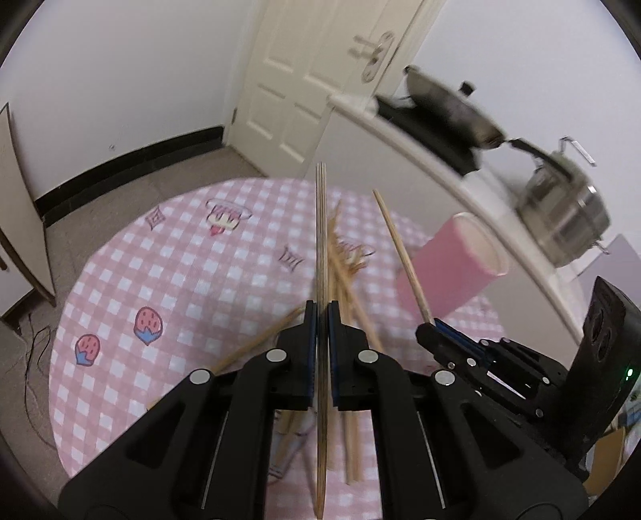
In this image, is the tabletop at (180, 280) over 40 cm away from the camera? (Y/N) N
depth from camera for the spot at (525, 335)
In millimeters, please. ~424 mm
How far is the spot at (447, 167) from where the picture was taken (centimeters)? ~46.3 cm
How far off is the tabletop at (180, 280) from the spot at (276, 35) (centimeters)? ~137.5 cm
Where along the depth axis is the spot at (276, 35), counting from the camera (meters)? ~0.940 m
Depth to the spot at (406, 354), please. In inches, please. ~9.0 in
